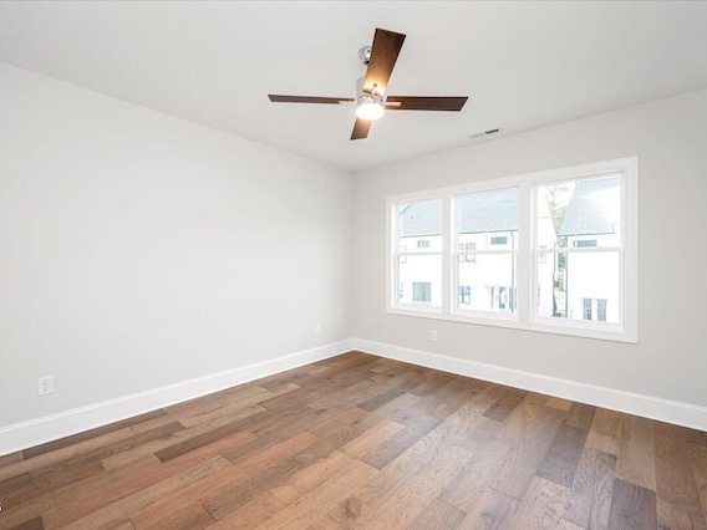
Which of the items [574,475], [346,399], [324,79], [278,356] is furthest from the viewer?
[278,356]

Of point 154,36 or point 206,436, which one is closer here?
point 154,36

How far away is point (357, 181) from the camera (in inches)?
205

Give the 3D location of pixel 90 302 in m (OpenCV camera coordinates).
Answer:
(-2.17, 0.31, 2.76)

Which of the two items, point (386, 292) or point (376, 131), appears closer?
point (376, 131)

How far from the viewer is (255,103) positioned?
117 inches

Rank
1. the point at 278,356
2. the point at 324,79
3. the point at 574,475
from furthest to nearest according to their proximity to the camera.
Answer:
the point at 278,356 > the point at 324,79 > the point at 574,475

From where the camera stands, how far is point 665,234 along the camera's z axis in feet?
9.24

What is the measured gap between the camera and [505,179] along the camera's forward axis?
12.1ft

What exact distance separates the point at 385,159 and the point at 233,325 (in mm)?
2905

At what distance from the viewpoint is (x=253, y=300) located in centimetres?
392

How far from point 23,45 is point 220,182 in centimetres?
167

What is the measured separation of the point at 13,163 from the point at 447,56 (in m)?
3.19

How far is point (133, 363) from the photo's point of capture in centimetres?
300

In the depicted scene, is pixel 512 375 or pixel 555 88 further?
pixel 512 375

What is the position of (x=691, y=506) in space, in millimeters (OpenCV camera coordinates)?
(1883, 1348, 1826)

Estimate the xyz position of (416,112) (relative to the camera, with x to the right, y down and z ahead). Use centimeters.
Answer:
(59, -142, 308)

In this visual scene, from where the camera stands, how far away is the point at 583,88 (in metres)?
2.67

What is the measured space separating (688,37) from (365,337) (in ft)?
14.3

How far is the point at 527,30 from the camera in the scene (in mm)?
2022

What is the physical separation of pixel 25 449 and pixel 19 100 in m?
2.54

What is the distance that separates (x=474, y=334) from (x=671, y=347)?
170 centimetres

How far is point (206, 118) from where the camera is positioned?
330 centimetres
